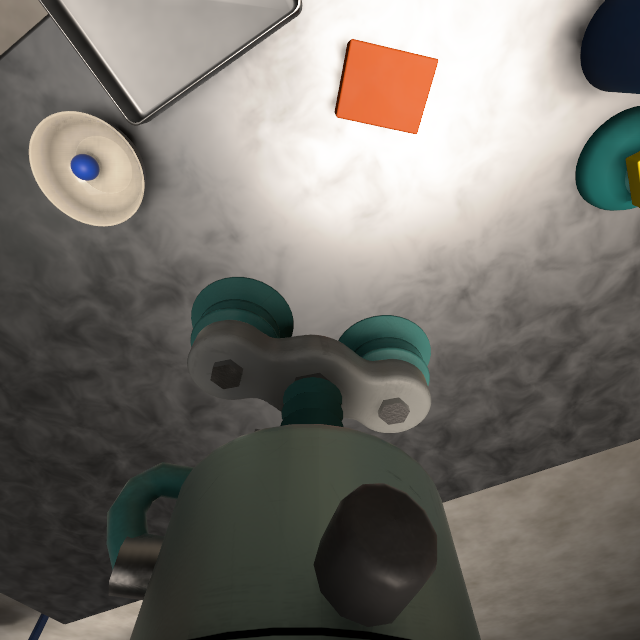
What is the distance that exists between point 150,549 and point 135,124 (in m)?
0.48

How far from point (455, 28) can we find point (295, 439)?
0.51 meters

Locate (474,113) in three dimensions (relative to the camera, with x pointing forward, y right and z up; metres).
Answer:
(0.468, 0.180, 0.240)

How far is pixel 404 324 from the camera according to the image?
0.13 metres

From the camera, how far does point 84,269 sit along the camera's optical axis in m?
0.57

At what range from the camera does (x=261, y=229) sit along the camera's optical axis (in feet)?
1.77

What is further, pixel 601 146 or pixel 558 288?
pixel 558 288

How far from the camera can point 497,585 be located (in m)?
2.77

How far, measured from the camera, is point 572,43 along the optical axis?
433 mm

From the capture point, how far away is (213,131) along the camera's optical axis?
0.48 meters

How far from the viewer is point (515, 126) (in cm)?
47.5

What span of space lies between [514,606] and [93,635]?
126.53 inches

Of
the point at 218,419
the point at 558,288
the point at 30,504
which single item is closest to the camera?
the point at 558,288

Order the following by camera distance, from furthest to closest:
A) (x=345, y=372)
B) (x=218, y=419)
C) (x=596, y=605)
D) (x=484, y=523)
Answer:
(x=596, y=605) → (x=484, y=523) → (x=218, y=419) → (x=345, y=372)

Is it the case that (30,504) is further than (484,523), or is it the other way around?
(484,523)

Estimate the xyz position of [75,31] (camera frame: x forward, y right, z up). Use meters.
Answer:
(0.415, -0.253, 0.298)

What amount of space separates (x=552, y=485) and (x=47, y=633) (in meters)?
3.81

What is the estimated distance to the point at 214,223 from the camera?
1.752ft

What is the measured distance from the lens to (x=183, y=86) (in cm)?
44.8

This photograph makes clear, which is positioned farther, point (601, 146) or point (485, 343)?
point (485, 343)

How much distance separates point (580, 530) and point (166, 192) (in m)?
2.98

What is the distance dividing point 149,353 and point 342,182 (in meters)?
0.40

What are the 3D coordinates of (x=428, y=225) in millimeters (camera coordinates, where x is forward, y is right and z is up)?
(538, 145, 126)
